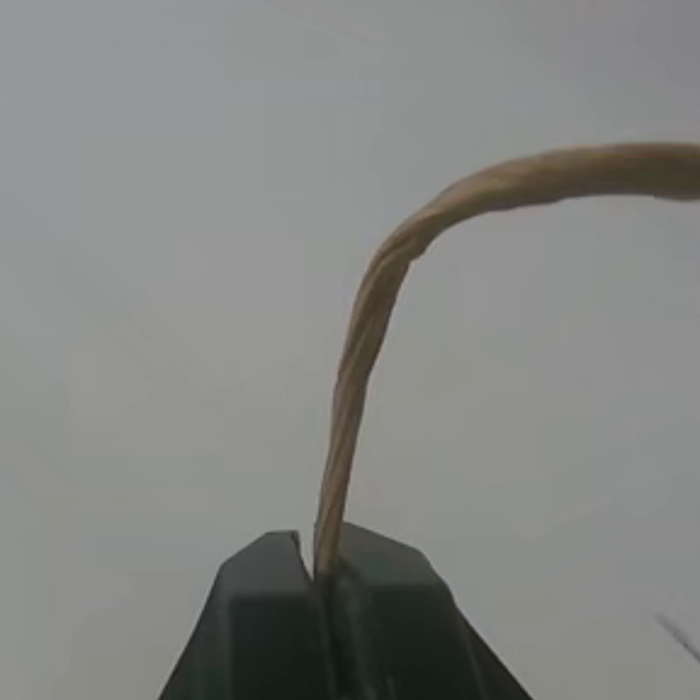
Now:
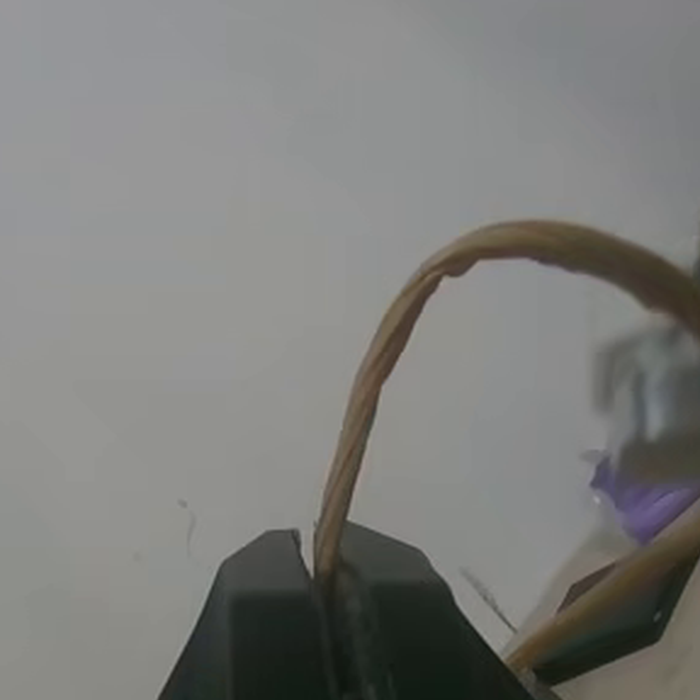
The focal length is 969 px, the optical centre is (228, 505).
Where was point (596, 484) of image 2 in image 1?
out of view
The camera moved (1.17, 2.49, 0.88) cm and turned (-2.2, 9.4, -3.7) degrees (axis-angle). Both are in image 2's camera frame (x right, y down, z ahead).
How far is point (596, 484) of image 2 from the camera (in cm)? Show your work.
Same point in image 1: out of view, so can't triangulate
Depth by eye ~ 73.0 cm
